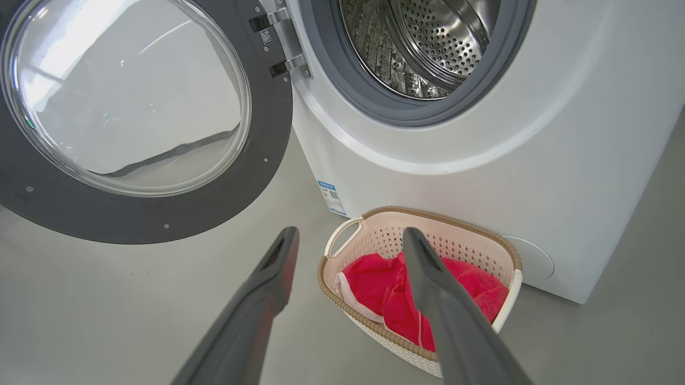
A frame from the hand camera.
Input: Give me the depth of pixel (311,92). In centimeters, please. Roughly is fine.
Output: About 54 centimeters.
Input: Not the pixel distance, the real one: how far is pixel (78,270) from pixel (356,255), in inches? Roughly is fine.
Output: approx 46 inches
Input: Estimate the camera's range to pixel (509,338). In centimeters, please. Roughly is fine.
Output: Roughly 43 centimeters.
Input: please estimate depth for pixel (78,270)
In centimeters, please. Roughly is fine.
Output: Maybe 100 centimeters.
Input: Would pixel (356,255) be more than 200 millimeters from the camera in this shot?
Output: yes
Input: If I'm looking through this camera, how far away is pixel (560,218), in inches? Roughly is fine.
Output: 14 inches or so.
